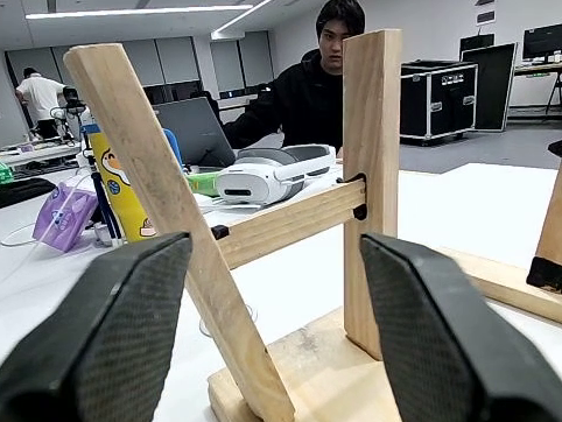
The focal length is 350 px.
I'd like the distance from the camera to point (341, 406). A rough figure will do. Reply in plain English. Point (341, 406) appears at a camera distance of 21 centimeters.
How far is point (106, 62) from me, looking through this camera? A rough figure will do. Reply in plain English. The estimated depth of point (106, 62) from the camera is 14 centimeters.
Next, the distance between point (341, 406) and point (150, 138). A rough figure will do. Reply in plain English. Straight-line distance, point (341, 406) to point (150, 138): 19 centimeters.
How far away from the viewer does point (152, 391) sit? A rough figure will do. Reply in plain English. From the viewpoint of this photo, point (152, 391) is 7 centimeters away.
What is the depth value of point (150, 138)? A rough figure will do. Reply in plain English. The distance from the camera to point (150, 138) is 15 centimeters.
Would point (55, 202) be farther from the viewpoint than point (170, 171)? Yep.
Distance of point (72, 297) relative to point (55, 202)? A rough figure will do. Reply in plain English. The real-world distance between point (55, 202) and point (72, 297) is approximately 64 centimeters.
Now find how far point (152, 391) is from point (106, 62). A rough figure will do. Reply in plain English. The straight-line distance between point (106, 62) and point (152, 391) is 12 centimeters.
